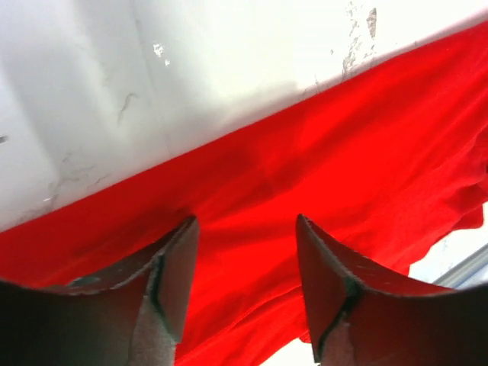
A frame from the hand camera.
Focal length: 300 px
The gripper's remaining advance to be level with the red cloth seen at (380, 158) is 5.6 cm.
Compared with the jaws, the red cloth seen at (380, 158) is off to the right.
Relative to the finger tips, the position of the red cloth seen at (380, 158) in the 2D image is higher.
